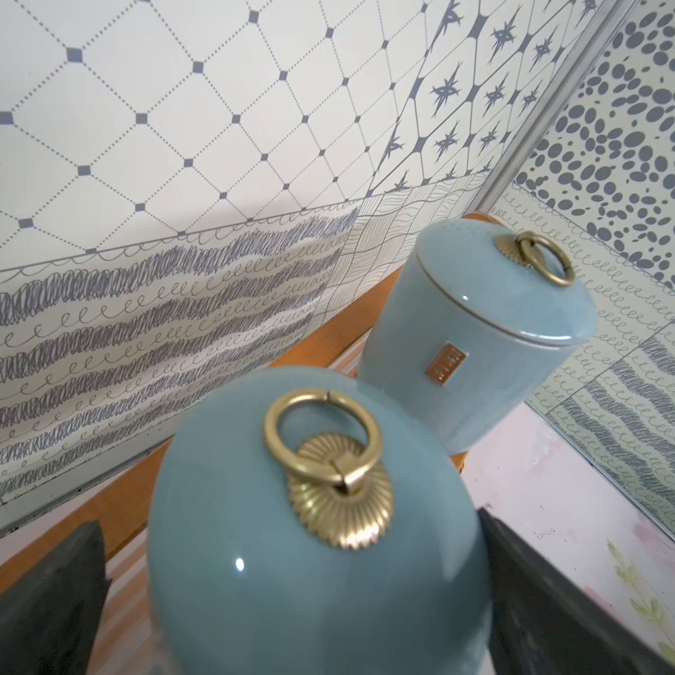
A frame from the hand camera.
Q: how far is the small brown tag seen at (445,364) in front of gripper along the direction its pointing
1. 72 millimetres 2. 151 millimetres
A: 1
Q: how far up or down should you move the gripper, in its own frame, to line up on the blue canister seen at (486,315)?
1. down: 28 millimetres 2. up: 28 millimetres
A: 2
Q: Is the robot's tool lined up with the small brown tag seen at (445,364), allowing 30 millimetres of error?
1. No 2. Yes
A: 1
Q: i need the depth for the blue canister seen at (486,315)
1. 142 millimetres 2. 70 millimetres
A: 1
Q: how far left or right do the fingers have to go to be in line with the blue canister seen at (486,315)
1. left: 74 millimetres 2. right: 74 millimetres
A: 2
